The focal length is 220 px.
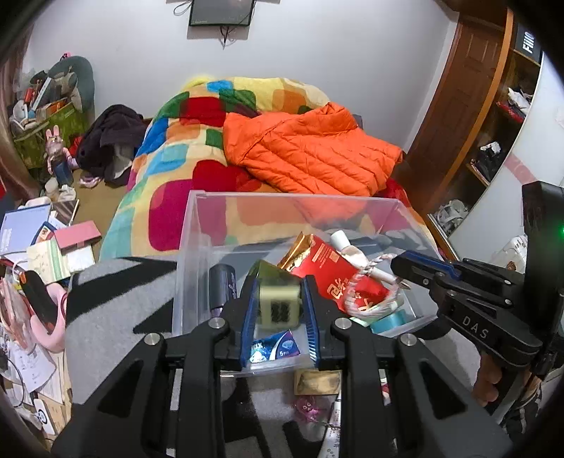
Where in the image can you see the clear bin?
[192,243]

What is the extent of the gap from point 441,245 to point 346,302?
1.452 meters

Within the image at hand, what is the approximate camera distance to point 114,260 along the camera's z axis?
19.9 cm

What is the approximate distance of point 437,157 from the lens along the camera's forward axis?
167.3cm

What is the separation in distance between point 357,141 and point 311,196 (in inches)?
17.19

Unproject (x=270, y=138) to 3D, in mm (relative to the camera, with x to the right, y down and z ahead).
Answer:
(-29, -215, 492)

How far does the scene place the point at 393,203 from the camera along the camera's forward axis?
25.8 centimetres

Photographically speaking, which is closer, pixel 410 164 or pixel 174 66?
pixel 174 66

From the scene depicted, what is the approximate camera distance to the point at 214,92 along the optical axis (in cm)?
62.7

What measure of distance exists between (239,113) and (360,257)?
629 millimetres

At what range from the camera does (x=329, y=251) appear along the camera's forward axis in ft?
0.746

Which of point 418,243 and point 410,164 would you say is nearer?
point 418,243

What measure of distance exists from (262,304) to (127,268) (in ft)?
0.599

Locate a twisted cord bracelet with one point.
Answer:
(367,305)

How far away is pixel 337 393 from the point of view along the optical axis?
14.0 centimetres

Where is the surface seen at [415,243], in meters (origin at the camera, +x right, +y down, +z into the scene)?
(0.161, 0.019, 0.228)

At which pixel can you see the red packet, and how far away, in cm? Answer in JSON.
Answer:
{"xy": [331, 273], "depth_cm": 21.6}

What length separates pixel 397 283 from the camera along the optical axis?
182 mm

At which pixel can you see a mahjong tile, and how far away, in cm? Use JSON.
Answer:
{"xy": [279, 305], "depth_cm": 11.9}

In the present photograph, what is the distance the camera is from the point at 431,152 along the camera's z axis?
1735mm

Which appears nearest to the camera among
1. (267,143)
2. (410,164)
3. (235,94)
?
(267,143)
